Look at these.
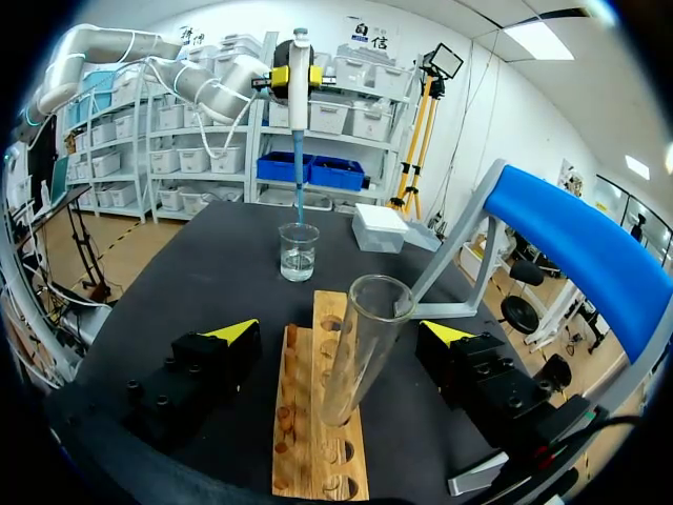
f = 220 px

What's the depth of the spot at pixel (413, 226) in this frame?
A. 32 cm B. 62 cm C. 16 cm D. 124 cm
B.
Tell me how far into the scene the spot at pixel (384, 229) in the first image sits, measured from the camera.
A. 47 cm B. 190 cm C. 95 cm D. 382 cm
A.
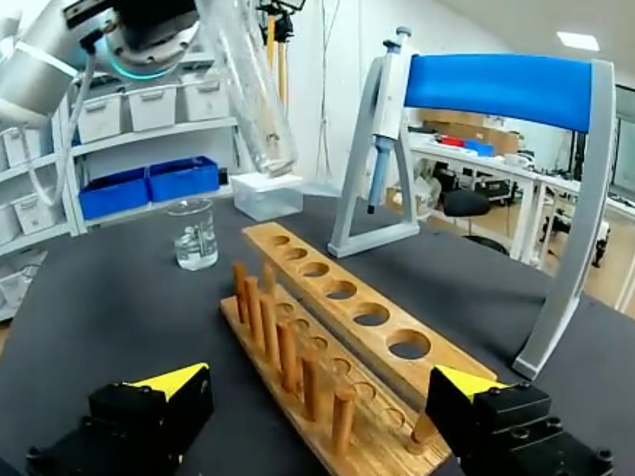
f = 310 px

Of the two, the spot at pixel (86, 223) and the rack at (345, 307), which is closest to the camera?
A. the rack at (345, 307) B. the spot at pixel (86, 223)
A.
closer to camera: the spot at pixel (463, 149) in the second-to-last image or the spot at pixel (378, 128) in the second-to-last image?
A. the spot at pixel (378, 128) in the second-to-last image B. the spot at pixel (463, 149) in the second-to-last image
A.
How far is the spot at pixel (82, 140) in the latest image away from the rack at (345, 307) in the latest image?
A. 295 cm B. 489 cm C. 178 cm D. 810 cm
C.
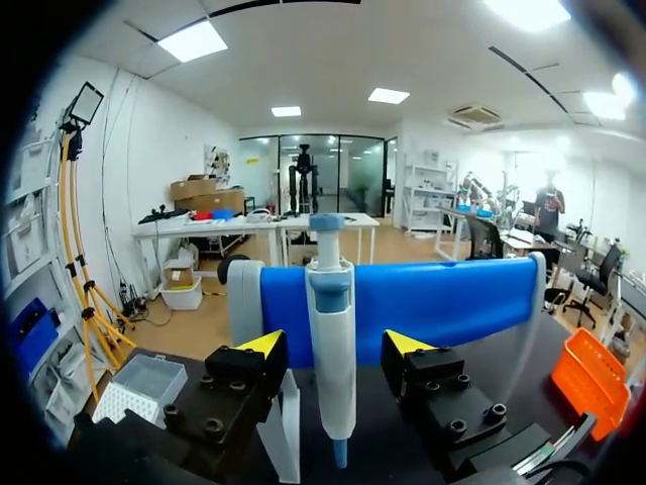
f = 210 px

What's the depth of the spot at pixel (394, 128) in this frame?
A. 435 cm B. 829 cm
A.
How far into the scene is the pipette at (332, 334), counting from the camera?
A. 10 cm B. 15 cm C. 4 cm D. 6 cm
A.
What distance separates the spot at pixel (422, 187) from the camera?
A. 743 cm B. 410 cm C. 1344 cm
B.
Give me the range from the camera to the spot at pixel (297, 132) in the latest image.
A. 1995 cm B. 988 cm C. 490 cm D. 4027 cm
C.
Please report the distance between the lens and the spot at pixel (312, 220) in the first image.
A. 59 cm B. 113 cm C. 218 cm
A.
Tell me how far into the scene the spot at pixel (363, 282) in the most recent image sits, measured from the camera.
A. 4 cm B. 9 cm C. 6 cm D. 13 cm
D.
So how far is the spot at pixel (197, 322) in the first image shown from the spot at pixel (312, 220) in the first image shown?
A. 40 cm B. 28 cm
A.
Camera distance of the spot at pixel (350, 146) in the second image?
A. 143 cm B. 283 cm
B.
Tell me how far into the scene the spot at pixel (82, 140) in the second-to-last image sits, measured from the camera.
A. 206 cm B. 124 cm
B.
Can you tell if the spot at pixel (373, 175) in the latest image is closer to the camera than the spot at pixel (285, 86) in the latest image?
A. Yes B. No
B.
